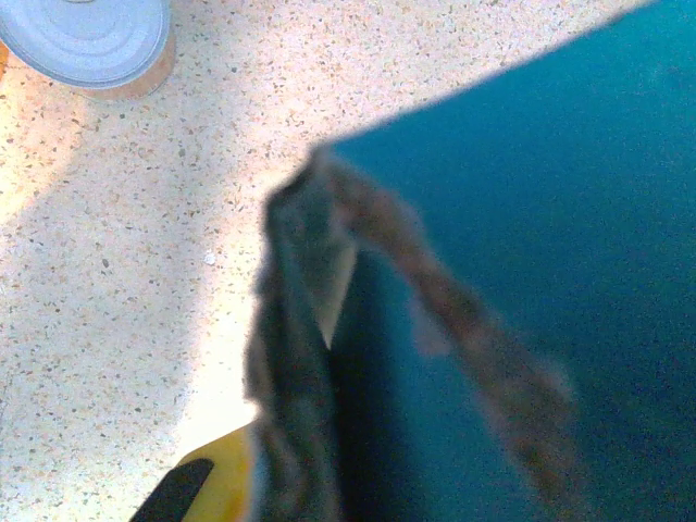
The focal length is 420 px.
Find the depth of the tin can at (94, 39). Roughly is fine. Answer in a sentence.
The estimated depth of the tin can at (94, 39) from the camera is 0.19 metres.
what is distance of the spot at pixel (147, 47) to the camera
Roughly is fine. Answer in a sentence.
The spot at pixel (147, 47) has a depth from the camera of 0.20 metres.
what's the real distance the tin can at (94, 39) to the spot at pixel (263, 156)
Roughly is fine. Answer in a sentence.
The distance from the tin can at (94, 39) to the spot at pixel (263, 156) is 0.12 metres.
Tell me the distance from the viewpoint to the spot at pixel (96, 288). Roughly is fine. Answer in a sentence.
The camera is separated from the spot at pixel (96, 288) by 0.27 metres.
What is the distance between the camera and the spot at pixel (305, 117)? Roughly is fine. Answer in a sentence.
Judging by eye, the spot at pixel (305, 117) is 0.29 metres from the camera.
i need the depth for the spot at pixel (224, 455)
Roughly is fine. Tell me briefly.
The spot at pixel (224, 455) sits 0.07 metres from the camera.
is the spot at pixel (46, 459) closer than 0.46 metres to the camera
Return a boolean.
true
Give the depth of the spot at pixel (263, 156) relative to the camera. Roughly is fine. Answer in a sentence.
The distance between the camera and the spot at pixel (263, 156) comes out to 0.29 metres.
